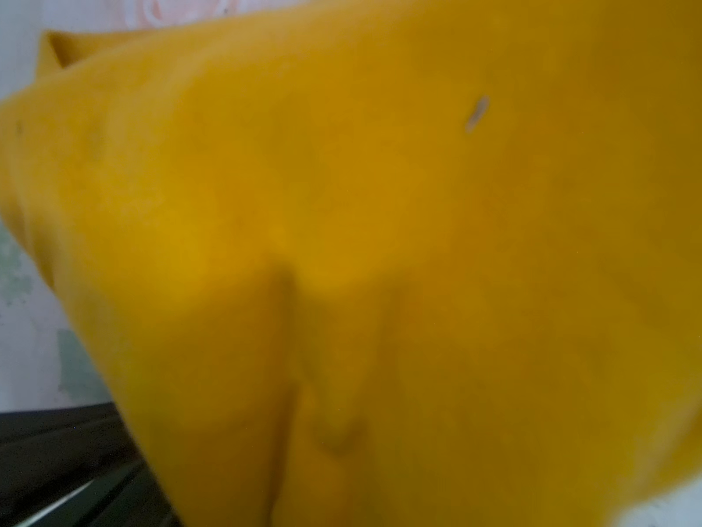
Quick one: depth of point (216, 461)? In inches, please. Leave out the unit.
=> 2.5
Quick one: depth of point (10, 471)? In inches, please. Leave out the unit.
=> 2.1
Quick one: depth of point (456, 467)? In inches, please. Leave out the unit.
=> 2.9
